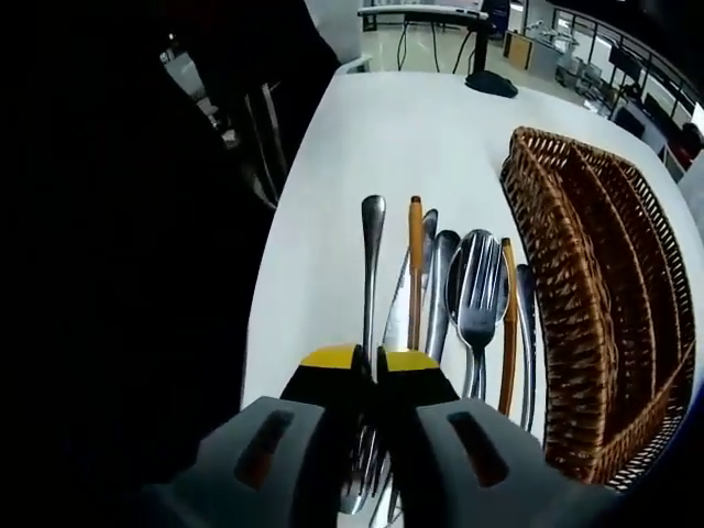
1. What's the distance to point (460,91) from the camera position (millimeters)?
301 mm
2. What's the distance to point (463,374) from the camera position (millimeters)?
108 mm
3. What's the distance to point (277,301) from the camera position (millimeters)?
142 mm
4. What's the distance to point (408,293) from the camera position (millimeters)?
138 mm
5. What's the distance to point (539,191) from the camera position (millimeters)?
127 mm
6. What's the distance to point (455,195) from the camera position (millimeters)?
179 mm
